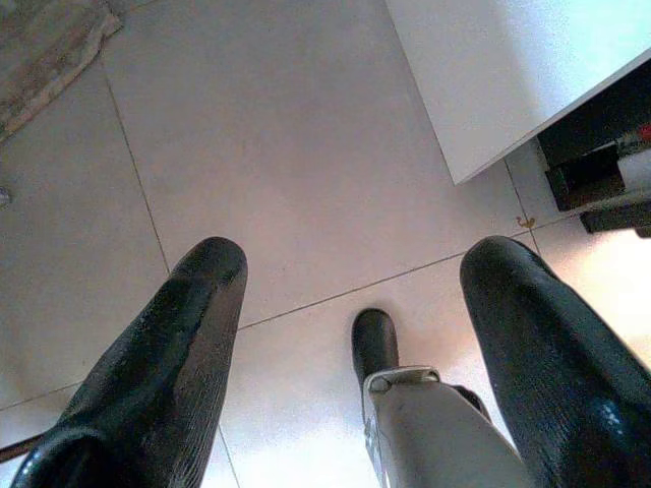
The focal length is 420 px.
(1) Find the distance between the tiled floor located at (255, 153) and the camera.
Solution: 63.8 cm
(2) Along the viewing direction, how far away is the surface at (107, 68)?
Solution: 65.9 cm
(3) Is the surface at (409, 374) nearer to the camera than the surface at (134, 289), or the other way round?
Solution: the surface at (409, 374)
